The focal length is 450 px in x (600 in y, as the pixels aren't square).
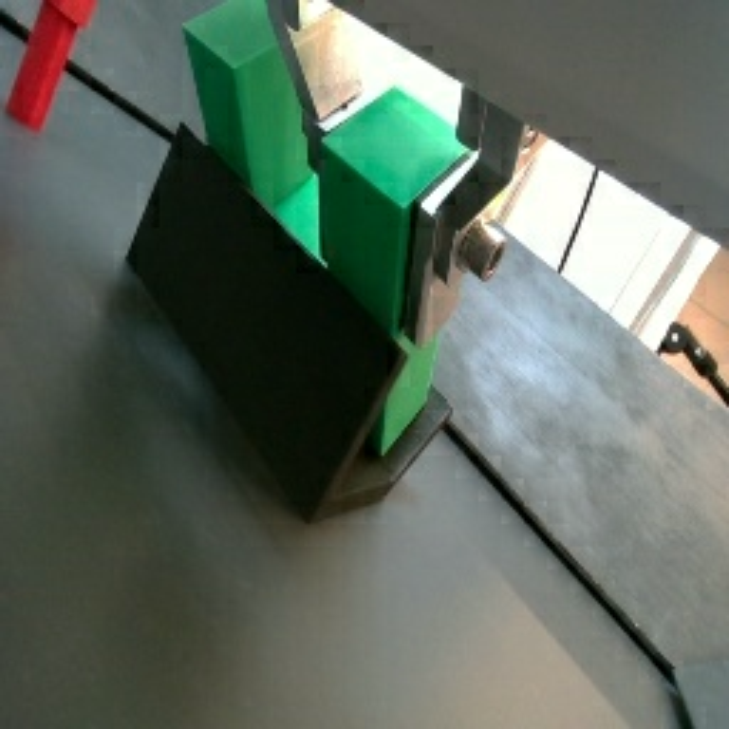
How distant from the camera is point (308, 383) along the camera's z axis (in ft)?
0.459

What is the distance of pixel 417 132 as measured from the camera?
0.402ft

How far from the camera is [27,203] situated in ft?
0.530

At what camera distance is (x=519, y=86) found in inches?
2.69

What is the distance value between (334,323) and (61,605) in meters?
0.087

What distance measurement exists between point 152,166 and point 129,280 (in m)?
0.198

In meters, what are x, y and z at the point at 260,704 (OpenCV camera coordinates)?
(-0.018, 0.047, 0.082)

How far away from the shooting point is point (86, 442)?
100mm

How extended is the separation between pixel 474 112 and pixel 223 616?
0.098m

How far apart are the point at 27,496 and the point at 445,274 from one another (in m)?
0.096

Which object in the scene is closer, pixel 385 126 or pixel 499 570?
pixel 385 126

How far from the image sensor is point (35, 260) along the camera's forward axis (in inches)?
5.45

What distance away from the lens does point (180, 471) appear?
0.114 m

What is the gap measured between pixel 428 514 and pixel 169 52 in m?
0.454

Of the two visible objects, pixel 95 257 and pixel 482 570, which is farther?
pixel 482 570

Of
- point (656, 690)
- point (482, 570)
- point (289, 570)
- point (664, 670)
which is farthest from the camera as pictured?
point (664, 670)

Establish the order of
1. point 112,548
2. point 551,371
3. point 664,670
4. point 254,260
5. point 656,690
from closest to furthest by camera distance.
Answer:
point 112,548 → point 254,260 → point 656,690 → point 664,670 → point 551,371

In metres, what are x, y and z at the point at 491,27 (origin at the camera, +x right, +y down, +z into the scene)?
(0.021, -0.039, 0.067)

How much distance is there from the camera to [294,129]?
16.5 centimetres

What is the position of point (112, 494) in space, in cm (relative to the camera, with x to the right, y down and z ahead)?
(-5.2, 2.0, 9.4)

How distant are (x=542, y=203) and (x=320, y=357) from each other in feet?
1.740

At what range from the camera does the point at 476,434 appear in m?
0.349

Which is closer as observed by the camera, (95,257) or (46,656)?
(46,656)
